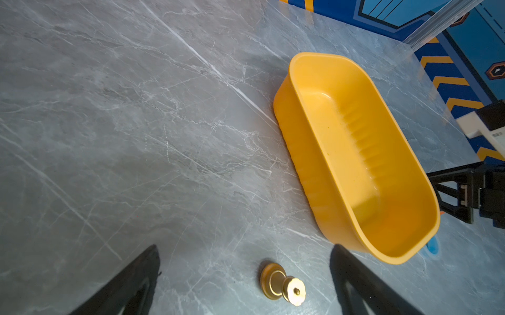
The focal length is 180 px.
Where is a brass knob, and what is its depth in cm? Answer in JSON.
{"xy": [292, 289], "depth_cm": 14.3}
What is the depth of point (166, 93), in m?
0.215
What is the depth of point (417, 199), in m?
0.241
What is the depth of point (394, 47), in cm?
55.3
